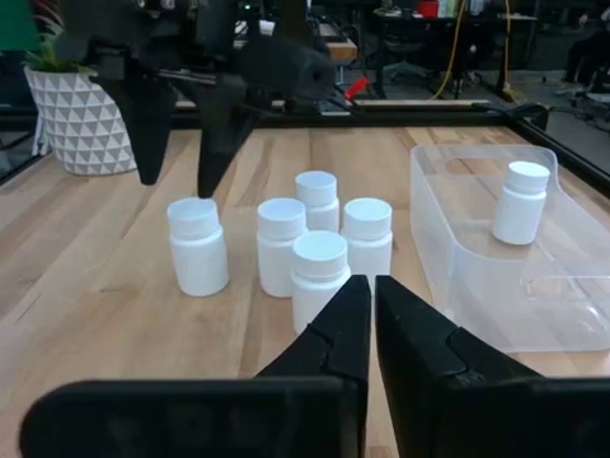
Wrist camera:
Rotate this picture by 180°. Which side is the outer bottle at (197, 246) on relative to the sixth bottle at (521, 201), left or right?

Right

Turn this picture upside down. Is the outer bottle at (197, 246) then on the right or left of the sixth bottle at (521, 201)?

Right

